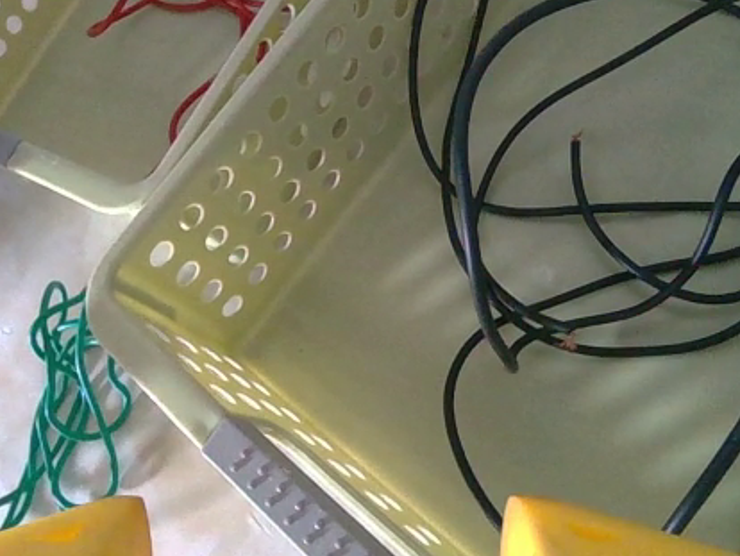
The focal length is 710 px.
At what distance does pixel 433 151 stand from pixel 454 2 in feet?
0.183

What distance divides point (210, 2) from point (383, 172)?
0.460 ft

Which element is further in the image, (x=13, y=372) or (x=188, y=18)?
(x=188, y=18)

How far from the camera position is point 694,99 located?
0.257 metres

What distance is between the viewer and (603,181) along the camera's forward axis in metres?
0.256

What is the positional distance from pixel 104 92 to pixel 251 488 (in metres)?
0.251

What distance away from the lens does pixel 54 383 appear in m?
0.289

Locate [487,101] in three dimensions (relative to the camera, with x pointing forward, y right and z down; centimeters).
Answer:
(28.0, 4.6, -7.0)

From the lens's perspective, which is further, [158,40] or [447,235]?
[158,40]

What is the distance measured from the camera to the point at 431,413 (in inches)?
9.57

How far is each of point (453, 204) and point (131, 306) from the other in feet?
0.411

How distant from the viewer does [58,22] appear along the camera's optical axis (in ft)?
1.212

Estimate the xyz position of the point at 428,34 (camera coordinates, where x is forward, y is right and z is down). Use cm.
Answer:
(26.3, 2.2, -9.1)

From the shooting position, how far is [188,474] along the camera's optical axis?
26.2cm

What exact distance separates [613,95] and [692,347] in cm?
9.9

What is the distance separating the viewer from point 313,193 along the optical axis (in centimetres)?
25.7

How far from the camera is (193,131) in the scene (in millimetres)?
212

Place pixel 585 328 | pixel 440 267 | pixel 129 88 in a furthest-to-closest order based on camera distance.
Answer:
1. pixel 129 88
2. pixel 440 267
3. pixel 585 328

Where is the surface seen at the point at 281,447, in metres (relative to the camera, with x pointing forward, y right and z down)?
(0.182, -0.023, 0.044)

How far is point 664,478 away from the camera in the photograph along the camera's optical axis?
21.8cm

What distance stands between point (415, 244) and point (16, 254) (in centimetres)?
19.4

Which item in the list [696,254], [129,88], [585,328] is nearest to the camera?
[696,254]

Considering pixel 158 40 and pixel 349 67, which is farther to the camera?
pixel 158 40
